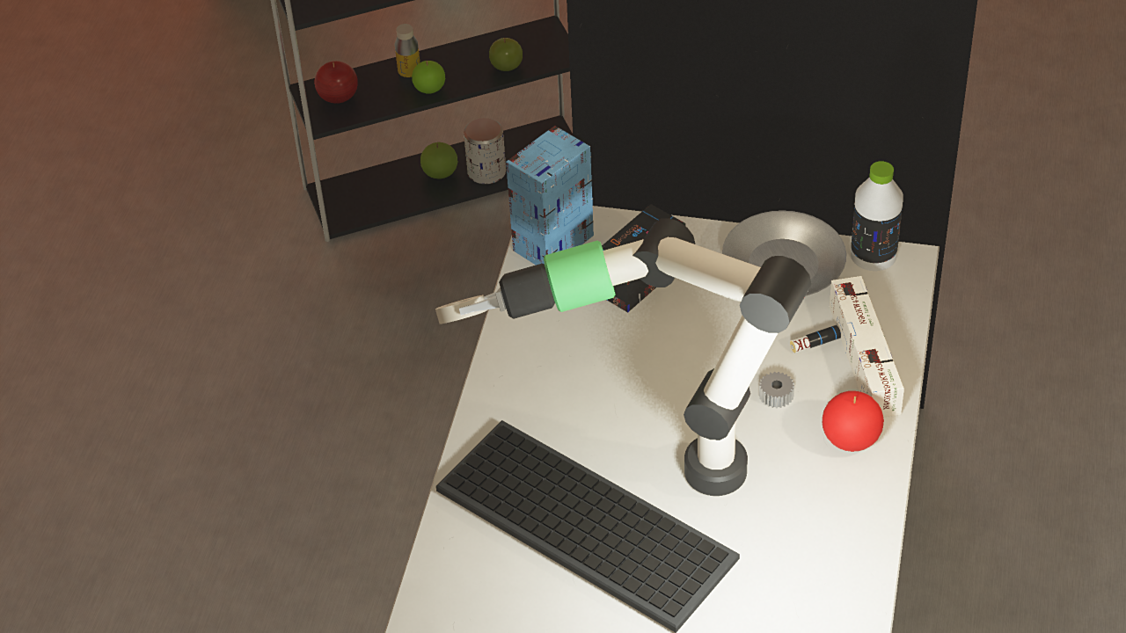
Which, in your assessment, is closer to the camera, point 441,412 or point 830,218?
point 830,218

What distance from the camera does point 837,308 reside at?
2719 mm

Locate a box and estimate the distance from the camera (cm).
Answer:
(550, 195), 273.8 cm

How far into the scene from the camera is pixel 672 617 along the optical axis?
2418 millimetres

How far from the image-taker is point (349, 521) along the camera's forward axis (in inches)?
137.17

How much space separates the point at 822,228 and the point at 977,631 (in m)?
0.81

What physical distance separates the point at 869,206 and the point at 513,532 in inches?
25.38

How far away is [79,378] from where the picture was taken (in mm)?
3728

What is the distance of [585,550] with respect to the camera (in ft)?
8.15

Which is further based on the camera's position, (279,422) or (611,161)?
(279,422)

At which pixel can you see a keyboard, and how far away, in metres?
(589,525), 2.511 metres

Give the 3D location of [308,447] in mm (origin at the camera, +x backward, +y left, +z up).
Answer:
(-3598, 435, -223)

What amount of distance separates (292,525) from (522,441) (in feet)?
3.22

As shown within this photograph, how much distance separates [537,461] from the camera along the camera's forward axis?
2582 mm

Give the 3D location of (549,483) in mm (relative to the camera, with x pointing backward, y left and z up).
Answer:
(-2556, 17, -203)

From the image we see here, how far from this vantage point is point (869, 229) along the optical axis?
108.44 inches

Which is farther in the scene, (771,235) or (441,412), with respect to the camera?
(441,412)

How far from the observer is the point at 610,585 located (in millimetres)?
2452

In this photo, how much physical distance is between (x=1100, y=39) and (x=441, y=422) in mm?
1624
